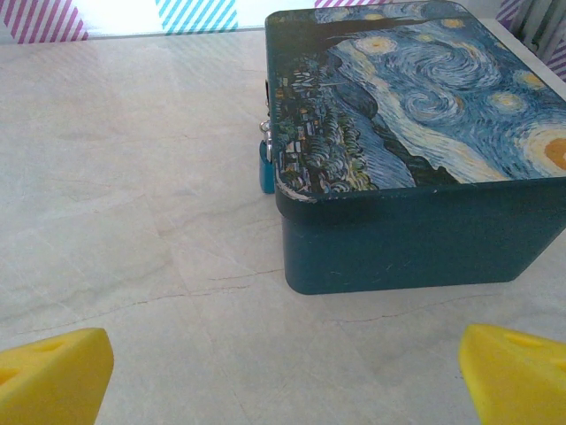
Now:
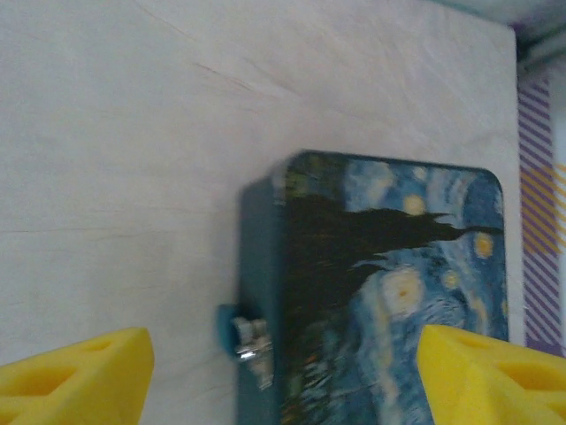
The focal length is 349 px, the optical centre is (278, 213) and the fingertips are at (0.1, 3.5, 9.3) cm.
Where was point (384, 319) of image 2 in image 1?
[361, 55]
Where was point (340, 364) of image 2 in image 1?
[325, 72]
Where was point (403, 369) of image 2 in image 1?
[391, 74]
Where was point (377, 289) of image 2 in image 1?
[350, 44]
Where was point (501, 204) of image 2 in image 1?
[463, 8]
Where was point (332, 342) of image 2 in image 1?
[314, 64]
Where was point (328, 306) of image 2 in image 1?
[307, 52]
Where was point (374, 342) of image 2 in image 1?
[355, 63]
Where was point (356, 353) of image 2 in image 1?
[339, 68]
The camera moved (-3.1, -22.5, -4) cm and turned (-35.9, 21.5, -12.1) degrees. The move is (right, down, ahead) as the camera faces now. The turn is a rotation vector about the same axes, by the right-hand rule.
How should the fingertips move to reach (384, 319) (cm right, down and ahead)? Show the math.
Same point in image 1: (361, 55)
Lens distortion: small
Without the rotation = (361, 55) rotated by (35.9, -21.5, 12.1) degrees = (323, -335)
Shift in y = -335 − 319 = -654 px
Pixels from centre = -335 − 213 = -548 px
Depth = (focal length × move down − pixels from centre × move ahead) / shift = (349 × (-22.5) − (-548) × (-4)) / (-654) = (-7852.5 − 2192) / (-654) = -10044.5 / (-654) = 15.4 cm
Right of the camera = (x − centre x) × depth / focal length = (384 − 278) × 15.4 / 349 = 4.7 cm
Down from the camera = (y − centre y) × depth / focal length = (319 − 213) × 15.4 / 349 = 4.7 cm
Offset = (right, down, depth) − fingertips = (4.7, 4.7, 15.4) − (0.1, 3.5, 9.3) = (4.6, 1.2, 6.1) cm
Between the fingers? no
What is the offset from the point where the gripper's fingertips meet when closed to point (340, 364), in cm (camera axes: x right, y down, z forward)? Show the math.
Same point in image 1: (325, 72)
Lens distortion: small
Without the rotation = (325, 72) rotated by (35.9, -21.5, 12.1) degrees = (259, -332)
Shift in y = -332 − 364 = -696 px
Pixels from centre = -332 − 213 = -545 px
Depth = (focal length × move down − pixels from centre × move ahead) / shift = (349 × (-22.5) − (-545) × (-4)) / (-696) = (-7852.5 − 2180) / (-696) = -10032.5 / (-696) = 14.4 cm
Right of the camera = (x − centre x) × depth / focal length = (340 − 278) × 14.4 / 349 = 2.6 cm
Down from the camera = (y − centre y) × depth / focal length = (364 − 213) × 14.4 / 349 = 6.2 cm
Offset = (right, down, depth) − fingertips = (2.6, 6.2, 14.4) − (0.1, 3.5, 9.3) = (2.5, 2.7, 5.1) cm
Between the fingers? no
